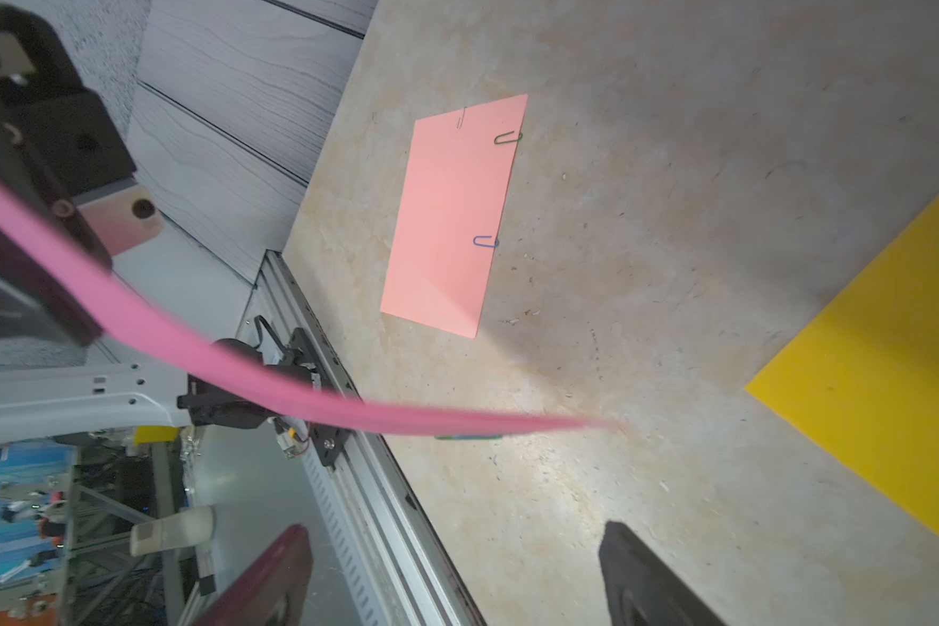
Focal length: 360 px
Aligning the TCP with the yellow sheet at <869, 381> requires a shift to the right.
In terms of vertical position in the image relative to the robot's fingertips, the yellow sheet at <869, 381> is further up.
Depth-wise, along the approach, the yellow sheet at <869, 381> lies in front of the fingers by 3.0 inches.
